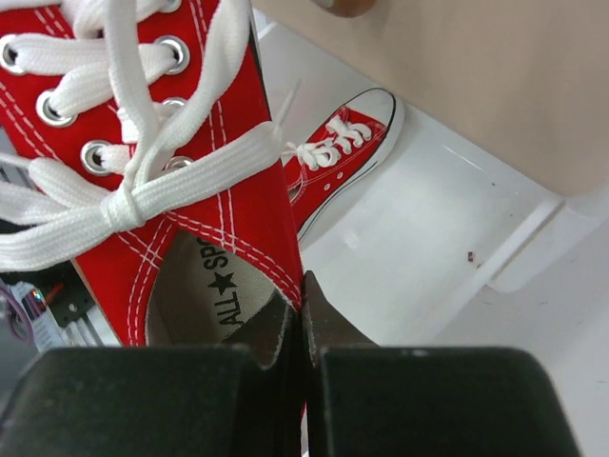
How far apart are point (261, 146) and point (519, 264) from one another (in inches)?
14.48

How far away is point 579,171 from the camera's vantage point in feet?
0.592

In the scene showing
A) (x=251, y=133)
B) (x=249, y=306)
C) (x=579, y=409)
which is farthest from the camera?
(x=579, y=409)

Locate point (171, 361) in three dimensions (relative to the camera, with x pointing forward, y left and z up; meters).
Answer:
(0.034, 0.012, -0.012)

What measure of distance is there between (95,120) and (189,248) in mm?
47

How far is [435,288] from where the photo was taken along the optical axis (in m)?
0.390

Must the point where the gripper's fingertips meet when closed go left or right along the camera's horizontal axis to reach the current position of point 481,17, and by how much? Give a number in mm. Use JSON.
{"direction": "right", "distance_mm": 80}

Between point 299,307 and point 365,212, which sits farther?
point 365,212

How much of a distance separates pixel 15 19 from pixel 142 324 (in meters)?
0.090

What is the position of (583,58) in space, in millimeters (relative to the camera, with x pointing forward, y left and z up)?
(141, -108, 65)

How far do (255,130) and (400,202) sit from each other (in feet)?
1.175

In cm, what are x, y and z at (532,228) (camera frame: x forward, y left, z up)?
(38.8, -24.2, 0.2)

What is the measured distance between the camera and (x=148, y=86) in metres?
0.099

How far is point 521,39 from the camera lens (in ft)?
0.504

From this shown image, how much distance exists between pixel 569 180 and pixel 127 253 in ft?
0.680

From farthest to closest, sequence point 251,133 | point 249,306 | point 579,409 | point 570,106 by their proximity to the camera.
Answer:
point 579,409 → point 570,106 → point 249,306 → point 251,133

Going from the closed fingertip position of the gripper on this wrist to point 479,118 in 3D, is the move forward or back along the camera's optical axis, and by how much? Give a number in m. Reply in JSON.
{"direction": "forward", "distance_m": 0.055}

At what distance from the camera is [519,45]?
0.157 m

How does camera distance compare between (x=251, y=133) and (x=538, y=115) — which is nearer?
(x=251, y=133)

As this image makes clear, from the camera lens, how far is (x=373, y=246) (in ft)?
1.386

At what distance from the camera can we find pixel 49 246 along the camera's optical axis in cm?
9.0

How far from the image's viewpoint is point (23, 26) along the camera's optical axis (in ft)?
0.325

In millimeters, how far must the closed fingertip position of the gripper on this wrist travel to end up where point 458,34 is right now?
139

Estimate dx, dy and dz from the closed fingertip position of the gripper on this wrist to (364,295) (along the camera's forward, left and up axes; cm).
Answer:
(25.7, -7.0, -5.1)

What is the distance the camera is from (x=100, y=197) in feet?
0.315

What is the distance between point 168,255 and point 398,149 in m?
0.387

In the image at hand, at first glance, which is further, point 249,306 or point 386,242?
point 386,242
